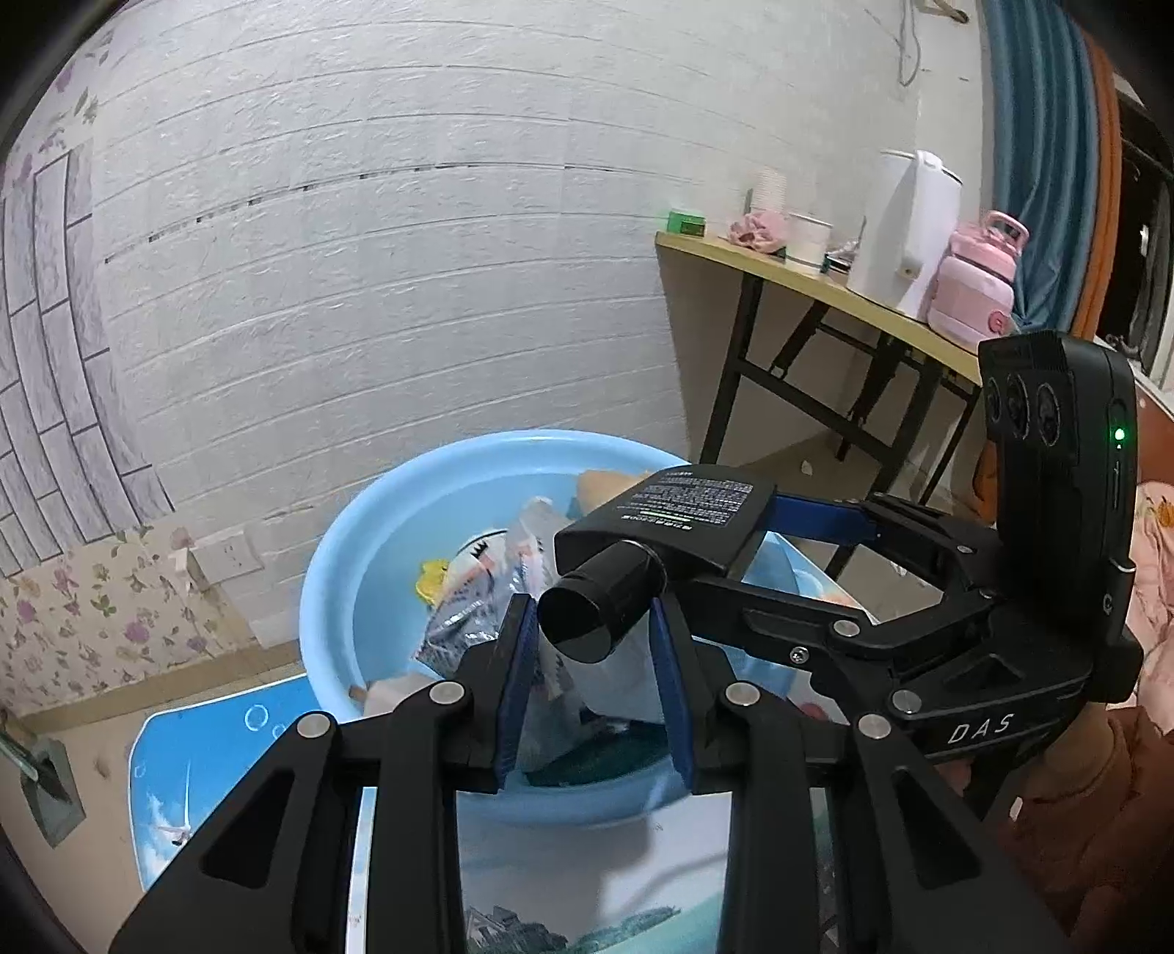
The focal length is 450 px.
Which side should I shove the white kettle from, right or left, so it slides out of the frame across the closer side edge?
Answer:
left
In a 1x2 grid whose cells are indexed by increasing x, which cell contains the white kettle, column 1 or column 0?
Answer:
column 1
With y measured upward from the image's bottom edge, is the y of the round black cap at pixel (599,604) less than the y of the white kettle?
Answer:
yes
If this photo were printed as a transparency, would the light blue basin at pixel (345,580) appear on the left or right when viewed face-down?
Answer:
right
